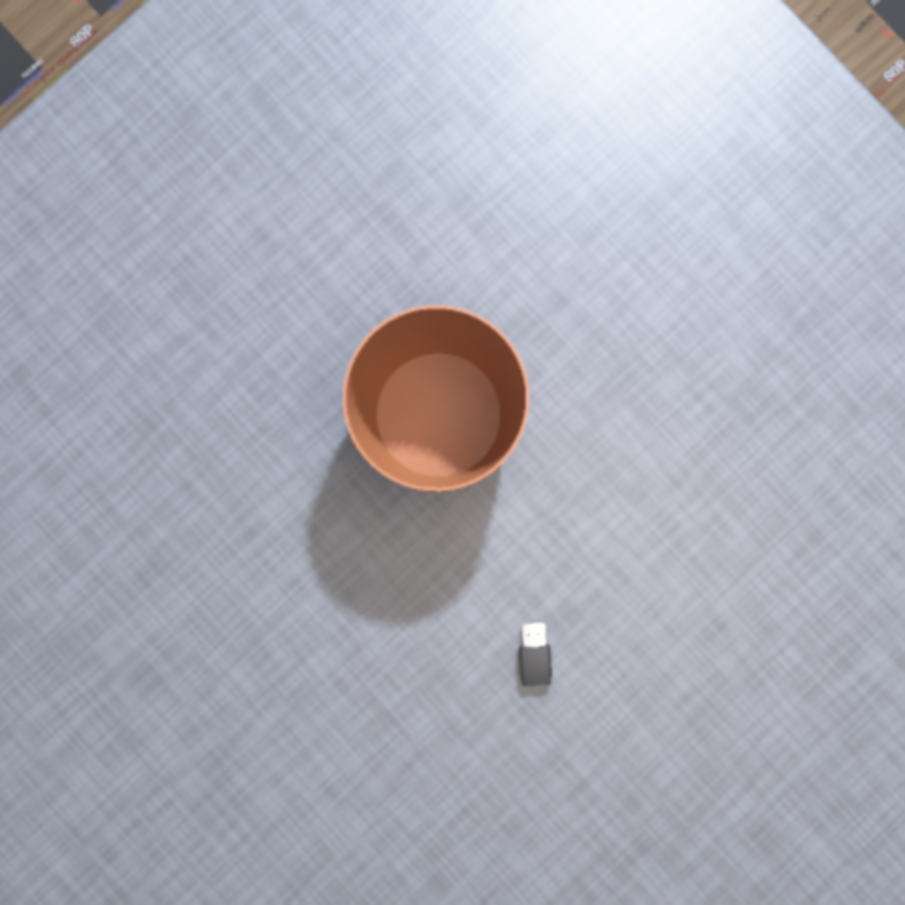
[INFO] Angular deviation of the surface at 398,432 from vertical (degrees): 90
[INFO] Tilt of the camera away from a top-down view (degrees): 4
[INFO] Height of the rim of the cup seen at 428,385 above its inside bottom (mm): 94
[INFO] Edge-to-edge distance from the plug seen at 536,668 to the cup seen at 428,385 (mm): 86
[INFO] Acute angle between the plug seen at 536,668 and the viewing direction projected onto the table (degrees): 1
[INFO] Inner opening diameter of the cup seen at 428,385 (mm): 89
